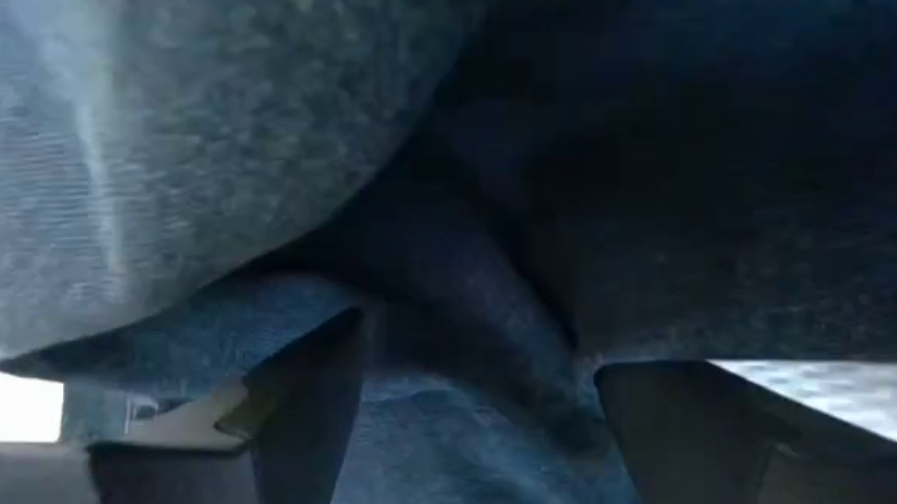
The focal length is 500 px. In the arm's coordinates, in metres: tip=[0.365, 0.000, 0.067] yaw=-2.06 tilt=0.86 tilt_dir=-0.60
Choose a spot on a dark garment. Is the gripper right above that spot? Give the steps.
Dark garment: pixel (464, 316)
Going straight down, the gripper lands at: (475, 352)
Offset right in the image ≈ -0.003 m
Offset up in the image ≈ 0.008 m
Image right, in the arm's axes = (cos(yaw), sin(yaw)) = (cos(-2.06), sin(-2.06)) = (-0.470, -0.883)
Image up, in the arm's axes = (-sin(yaw), cos(yaw)) = (0.883, -0.470)
Move = offset right · image right + offset up · image up = -0.003 · (-0.470, -0.883) + 0.008 · (0.883, -0.470) = (0.008, -0.001) m
New position = tip + move = (0.365, 0.000) + (0.008, -0.001) = (0.373, -0.001) m
Length of the move = √(0.008² + (-0.001)²) = 0.008 m
Lined up (within 0.02 m)? 0.008 < 0.02, so yes
